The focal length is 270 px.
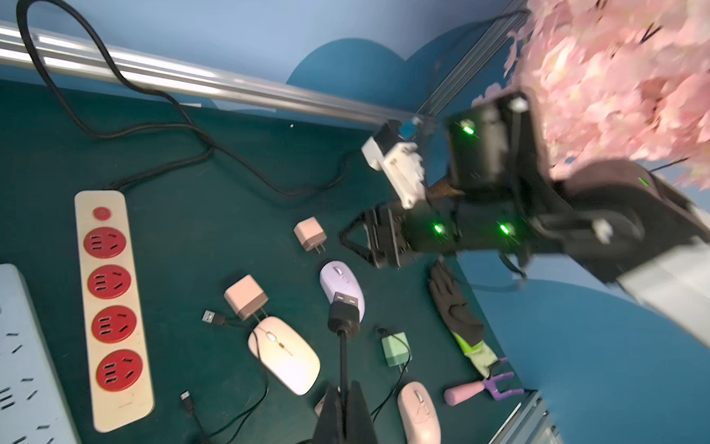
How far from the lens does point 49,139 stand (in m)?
0.324

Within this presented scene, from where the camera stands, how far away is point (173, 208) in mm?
369

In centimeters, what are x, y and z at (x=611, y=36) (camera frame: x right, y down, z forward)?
(24.3, -16.5, 27.6)

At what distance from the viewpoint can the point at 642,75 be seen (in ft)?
0.905

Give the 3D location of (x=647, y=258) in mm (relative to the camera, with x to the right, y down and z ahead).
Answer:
(180, 21, 173)

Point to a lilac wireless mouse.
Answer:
(341, 284)

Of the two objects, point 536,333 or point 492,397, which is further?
point 536,333

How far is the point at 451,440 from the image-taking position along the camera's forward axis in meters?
0.456

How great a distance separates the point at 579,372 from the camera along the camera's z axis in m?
0.584

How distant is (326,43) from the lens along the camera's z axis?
48.4 cm

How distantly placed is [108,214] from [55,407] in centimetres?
18.4

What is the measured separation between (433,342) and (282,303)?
315 mm

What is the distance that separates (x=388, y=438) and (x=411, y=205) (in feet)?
1.122

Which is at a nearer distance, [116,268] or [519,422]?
[116,268]

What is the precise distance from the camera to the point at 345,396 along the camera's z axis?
0.088m

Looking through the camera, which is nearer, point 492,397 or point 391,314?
point 391,314

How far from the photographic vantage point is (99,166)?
34.1cm

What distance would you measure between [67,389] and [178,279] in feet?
0.447
